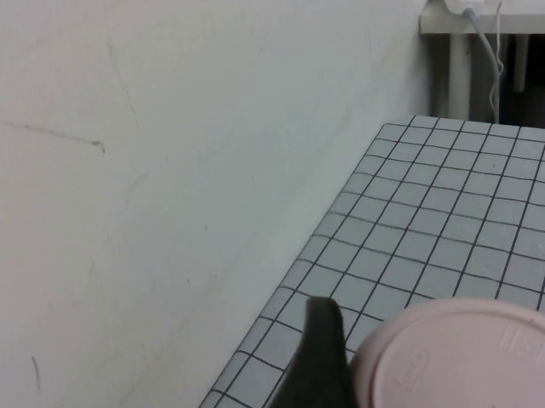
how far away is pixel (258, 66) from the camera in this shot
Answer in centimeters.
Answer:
49.4 cm from the camera.
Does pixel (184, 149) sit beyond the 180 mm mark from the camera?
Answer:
yes
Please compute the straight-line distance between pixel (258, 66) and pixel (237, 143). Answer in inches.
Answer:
It's about 3.0 in.
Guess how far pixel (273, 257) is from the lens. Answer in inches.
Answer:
Roughly 23.9 in from the viewpoint.
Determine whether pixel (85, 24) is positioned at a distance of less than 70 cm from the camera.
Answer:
yes
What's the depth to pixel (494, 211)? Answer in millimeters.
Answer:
Depth: 706 mm.
